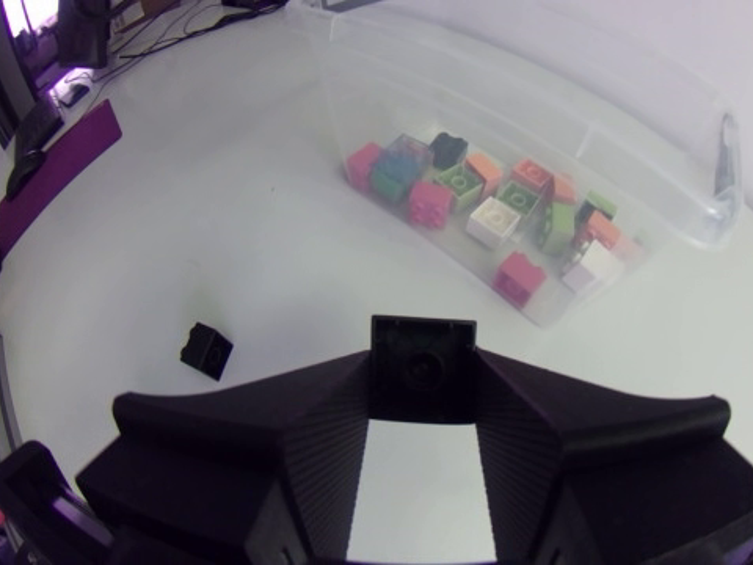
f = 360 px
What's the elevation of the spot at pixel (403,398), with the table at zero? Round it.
0.14m

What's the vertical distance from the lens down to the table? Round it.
0.24m

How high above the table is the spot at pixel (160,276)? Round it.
0.00m

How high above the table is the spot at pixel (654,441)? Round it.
0.20m

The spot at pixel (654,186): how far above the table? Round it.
0.17m

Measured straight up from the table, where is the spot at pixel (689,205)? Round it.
0.17m

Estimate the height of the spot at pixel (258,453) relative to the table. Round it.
0.20m

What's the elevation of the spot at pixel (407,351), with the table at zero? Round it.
0.14m

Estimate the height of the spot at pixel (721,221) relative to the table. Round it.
0.17m

